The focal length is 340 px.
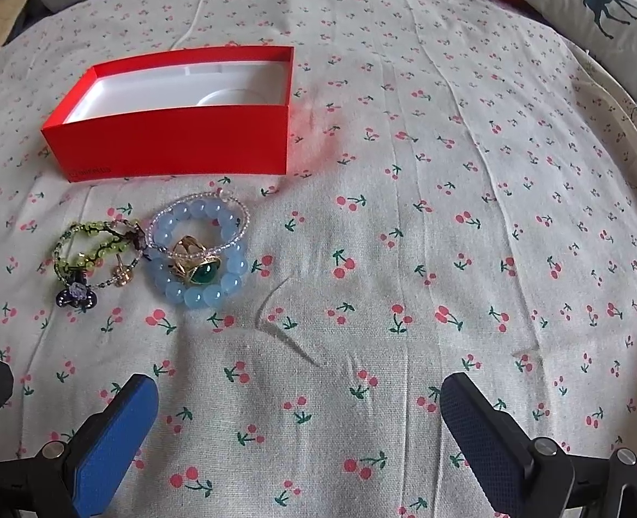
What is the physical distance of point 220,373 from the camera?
0.146m

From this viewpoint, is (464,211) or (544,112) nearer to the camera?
(464,211)

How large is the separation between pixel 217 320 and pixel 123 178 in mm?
138

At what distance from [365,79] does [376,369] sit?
10.39 inches

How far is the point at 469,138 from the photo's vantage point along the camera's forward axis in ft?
0.835

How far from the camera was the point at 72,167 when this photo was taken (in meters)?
0.197

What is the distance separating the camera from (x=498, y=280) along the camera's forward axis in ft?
0.611

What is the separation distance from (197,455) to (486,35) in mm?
572

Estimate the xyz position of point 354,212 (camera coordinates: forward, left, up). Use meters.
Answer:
(0.204, -0.022, 0.029)

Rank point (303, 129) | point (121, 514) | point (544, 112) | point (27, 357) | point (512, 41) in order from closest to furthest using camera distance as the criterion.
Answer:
point (121, 514) → point (27, 357) → point (303, 129) → point (544, 112) → point (512, 41)

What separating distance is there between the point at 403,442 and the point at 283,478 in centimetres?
5.6

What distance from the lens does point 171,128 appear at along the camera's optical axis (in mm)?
183

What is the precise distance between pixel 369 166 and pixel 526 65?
0.374m

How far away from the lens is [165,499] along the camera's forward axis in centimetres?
10.7

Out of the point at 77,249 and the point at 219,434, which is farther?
the point at 77,249

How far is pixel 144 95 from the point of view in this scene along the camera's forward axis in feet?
0.699

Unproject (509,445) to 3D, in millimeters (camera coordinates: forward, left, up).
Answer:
(62, -47, -44)

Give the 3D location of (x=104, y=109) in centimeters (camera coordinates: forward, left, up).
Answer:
(20.2, 16.3, 11.9)

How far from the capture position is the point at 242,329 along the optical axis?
0.528ft

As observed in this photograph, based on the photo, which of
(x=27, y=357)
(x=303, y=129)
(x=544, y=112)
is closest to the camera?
(x=27, y=357)

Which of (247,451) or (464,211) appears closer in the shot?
(247,451)

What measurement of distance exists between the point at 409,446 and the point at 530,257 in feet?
0.496

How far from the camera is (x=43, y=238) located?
17.9cm
